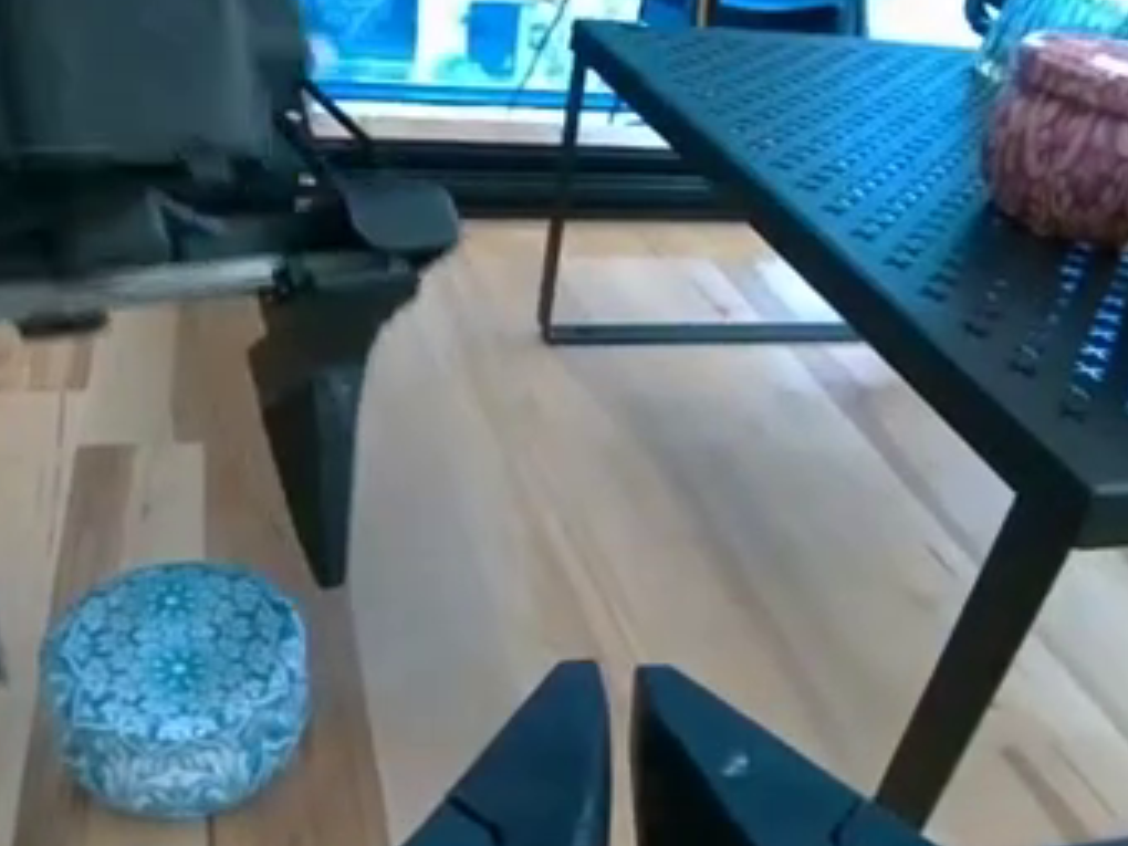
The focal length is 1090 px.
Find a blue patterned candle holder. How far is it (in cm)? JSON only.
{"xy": [174, 648], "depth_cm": 26.0}
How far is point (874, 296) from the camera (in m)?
0.23
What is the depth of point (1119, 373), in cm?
20.9
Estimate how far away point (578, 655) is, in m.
0.33
